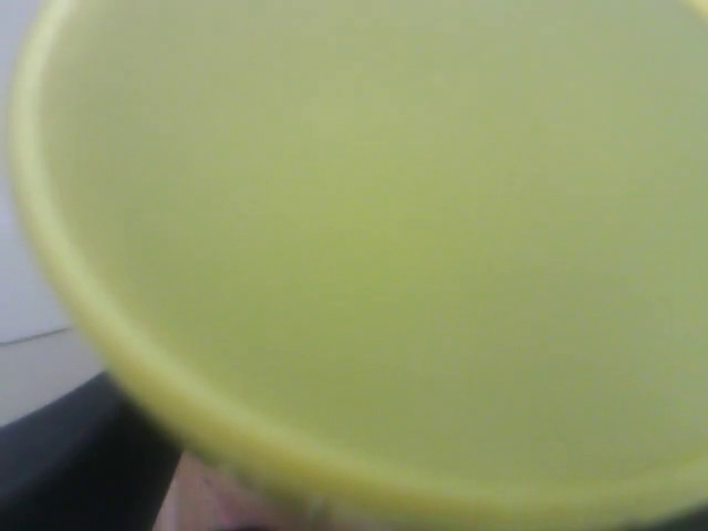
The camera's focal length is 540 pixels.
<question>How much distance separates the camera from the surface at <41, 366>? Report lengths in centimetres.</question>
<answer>That's 36.6 centimetres.</answer>
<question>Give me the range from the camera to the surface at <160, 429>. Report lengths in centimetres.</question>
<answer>About 8.1 centimetres from the camera.</answer>
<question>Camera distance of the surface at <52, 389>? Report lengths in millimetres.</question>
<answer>Roughly 360 millimetres.</answer>
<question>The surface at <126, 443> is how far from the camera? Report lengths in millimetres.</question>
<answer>It's about 74 millimetres away.</answer>
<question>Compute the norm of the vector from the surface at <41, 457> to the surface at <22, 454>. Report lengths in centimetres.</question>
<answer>0.3 centimetres or so.</answer>
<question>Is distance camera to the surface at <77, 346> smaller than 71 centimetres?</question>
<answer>yes</answer>
